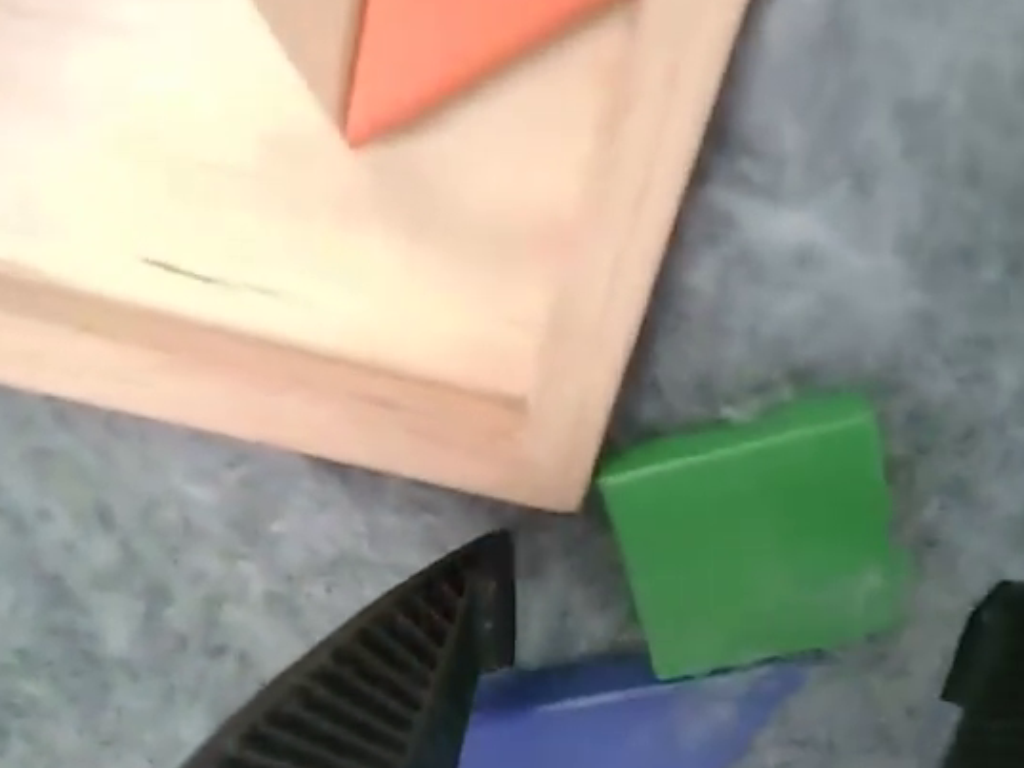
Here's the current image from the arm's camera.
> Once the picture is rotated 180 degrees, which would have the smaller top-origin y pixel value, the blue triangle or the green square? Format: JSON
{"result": "the blue triangle"}
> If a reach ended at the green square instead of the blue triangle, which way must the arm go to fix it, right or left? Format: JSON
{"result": "left"}
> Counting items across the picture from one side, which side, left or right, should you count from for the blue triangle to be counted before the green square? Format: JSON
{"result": "left"}
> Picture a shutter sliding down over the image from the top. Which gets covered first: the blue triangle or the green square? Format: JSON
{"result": "the green square"}
